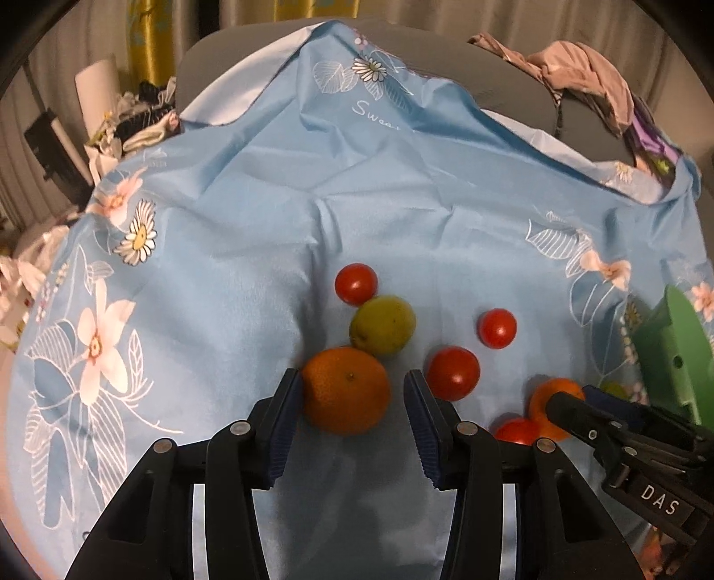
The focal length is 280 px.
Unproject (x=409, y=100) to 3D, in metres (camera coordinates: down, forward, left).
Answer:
(-0.316, 0.331, -0.083)

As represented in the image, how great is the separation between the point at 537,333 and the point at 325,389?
0.565 ft

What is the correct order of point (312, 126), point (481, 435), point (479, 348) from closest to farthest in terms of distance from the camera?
1. point (481, 435)
2. point (479, 348)
3. point (312, 126)

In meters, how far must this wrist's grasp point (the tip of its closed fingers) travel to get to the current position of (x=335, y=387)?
0.02

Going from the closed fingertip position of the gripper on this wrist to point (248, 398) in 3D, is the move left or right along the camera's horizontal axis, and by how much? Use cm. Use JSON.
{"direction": "left", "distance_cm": 5.7}

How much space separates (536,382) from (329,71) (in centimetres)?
47.5

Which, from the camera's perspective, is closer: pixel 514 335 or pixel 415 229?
pixel 514 335

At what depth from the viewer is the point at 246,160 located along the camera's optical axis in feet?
0.87

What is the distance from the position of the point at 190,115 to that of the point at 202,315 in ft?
1.41

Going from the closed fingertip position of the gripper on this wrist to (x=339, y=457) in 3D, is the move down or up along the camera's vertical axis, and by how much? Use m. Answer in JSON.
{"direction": "down", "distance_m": 0.045}

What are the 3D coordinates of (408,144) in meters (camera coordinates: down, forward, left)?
(-0.214, 0.314, -0.071)

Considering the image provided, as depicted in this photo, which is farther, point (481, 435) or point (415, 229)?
point (415, 229)

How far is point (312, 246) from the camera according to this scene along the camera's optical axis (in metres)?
0.17

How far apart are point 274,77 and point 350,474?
1.718ft

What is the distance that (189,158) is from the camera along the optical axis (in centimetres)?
25.2

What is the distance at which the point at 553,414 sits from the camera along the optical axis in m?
0.12

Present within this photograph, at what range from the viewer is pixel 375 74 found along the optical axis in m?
0.32

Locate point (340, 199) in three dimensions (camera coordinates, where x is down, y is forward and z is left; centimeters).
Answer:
(-8.1, 19.9, 1.2)

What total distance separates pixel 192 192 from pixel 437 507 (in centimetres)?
32.4

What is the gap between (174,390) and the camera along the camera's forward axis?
13.2 cm

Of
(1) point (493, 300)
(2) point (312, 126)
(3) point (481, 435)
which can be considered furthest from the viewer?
(2) point (312, 126)

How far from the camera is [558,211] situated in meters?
0.29

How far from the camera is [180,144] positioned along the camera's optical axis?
0.29 m

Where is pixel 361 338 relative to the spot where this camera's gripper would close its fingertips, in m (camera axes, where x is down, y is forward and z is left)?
(-0.017, 0.018, -0.004)

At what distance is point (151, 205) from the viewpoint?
0.19m

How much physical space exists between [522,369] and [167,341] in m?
0.24

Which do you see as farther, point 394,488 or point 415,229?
point 415,229
